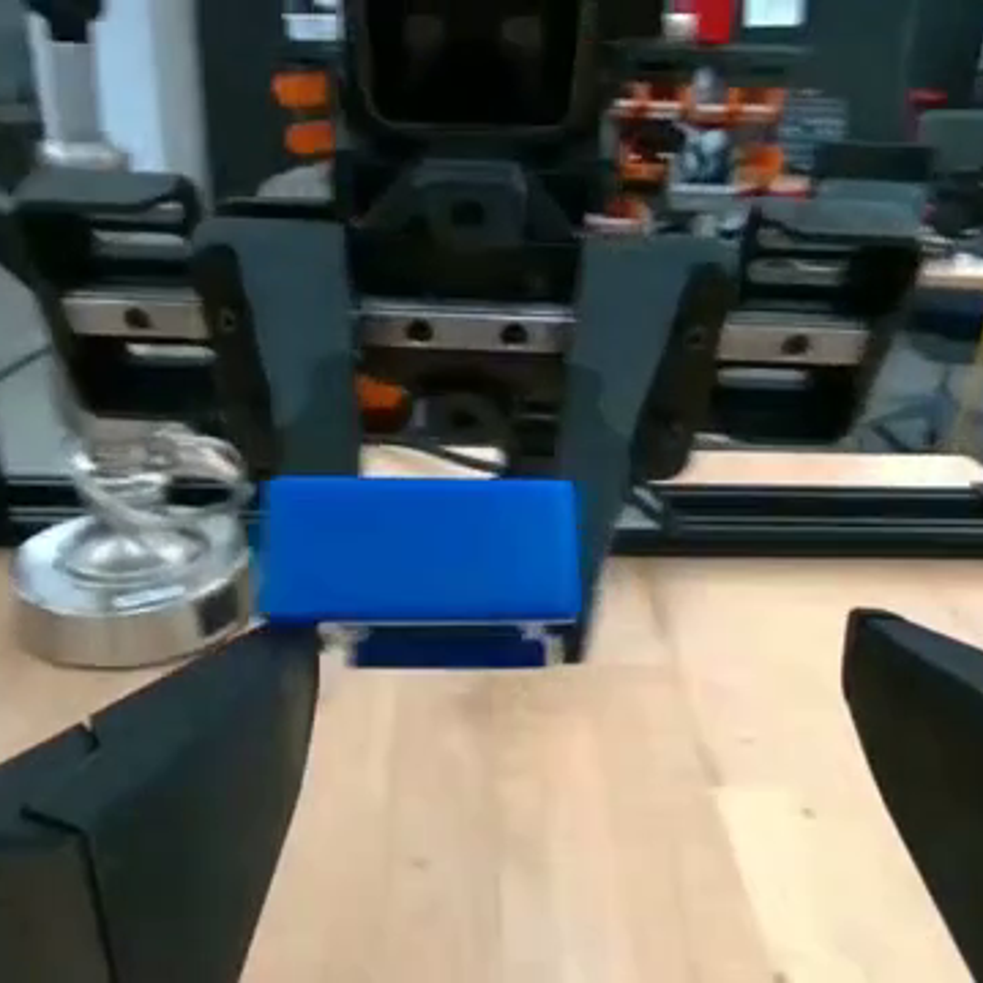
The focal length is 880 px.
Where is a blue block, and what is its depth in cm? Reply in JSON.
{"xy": [389, 550], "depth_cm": 10.1}
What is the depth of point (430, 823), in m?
0.352
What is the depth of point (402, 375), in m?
0.192
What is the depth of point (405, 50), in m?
0.176
